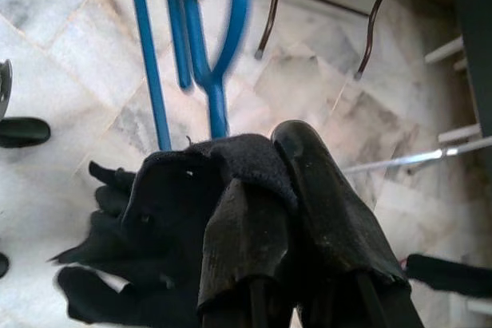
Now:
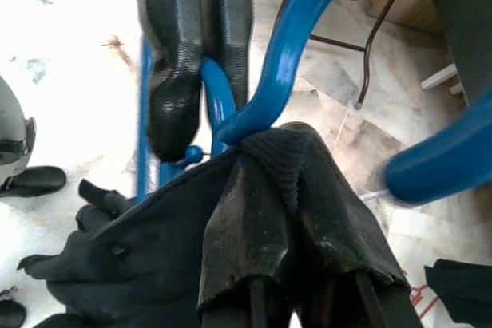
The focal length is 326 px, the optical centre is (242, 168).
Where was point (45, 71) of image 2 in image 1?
[27, 15]
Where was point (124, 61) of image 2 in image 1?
[115, 11]
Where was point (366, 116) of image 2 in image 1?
[365, 87]
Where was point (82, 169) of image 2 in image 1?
[68, 122]
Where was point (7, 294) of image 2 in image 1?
out of view
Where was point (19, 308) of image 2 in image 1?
[2, 257]
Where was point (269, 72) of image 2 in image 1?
moved
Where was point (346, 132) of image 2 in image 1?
[343, 102]
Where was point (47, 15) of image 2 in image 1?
out of view
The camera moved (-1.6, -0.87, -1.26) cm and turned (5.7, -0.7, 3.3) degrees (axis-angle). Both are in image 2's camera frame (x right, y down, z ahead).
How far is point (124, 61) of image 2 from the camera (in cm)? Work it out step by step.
Match in image 1: (115, 11)
Lens distortion: small
Corrected for the turn = (115, 11) rotated by (-5.7, 0.7, -3.3) degrees = (117, 57)
Disparity in x = 117 - 124 = -7 px, too small to triangulate
Depth ≈ 91.4 cm
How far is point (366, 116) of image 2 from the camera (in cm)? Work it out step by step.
Match in image 1: (365, 87)
Lens distortion: small
Corrected for the turn = (365, 87) rotated by (-5.7, 0.7, -3.3) degrees = (363, 114)
Disparity in x = 363 - 366 = -3 px, too small to triangulate
Depth ≈ 126.3 cm
